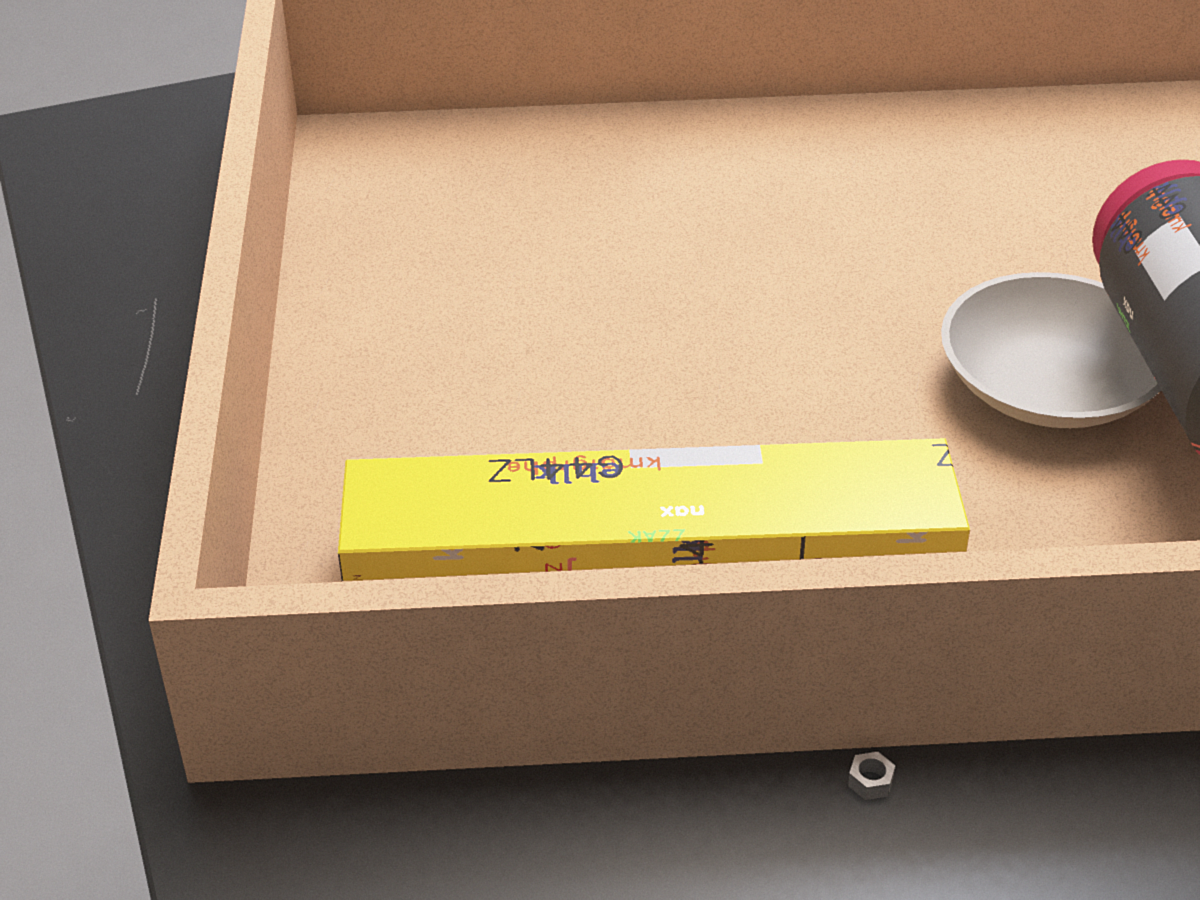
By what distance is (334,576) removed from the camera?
2.200 ft

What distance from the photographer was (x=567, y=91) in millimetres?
894

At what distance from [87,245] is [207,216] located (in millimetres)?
53

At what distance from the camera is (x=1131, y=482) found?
70.3 centimetres

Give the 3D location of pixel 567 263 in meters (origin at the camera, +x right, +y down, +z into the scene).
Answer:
(-0.014, -0.078, 0.806)

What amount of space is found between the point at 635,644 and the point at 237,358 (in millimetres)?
191

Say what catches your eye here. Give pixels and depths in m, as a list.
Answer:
- box [647,508]: 0.641 m
- bowl [1047,350]: 0.754 m

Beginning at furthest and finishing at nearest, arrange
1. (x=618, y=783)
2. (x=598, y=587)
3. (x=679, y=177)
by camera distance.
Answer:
(x=679, y=177)
(x=618, y=783)
(x=598, y=587)

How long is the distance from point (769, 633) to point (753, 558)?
0.06m

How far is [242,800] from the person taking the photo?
602 millimetres

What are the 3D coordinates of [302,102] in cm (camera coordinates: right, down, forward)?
(-13.8, -16.1, 89.0)

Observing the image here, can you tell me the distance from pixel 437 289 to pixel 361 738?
250 mm

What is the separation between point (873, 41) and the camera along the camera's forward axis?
886mm

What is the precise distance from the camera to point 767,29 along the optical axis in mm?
878

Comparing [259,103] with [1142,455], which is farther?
[259,103]

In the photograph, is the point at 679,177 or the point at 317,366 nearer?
the point at 317,366

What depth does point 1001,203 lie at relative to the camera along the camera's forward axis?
2.742 ft

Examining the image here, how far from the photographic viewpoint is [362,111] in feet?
2.94
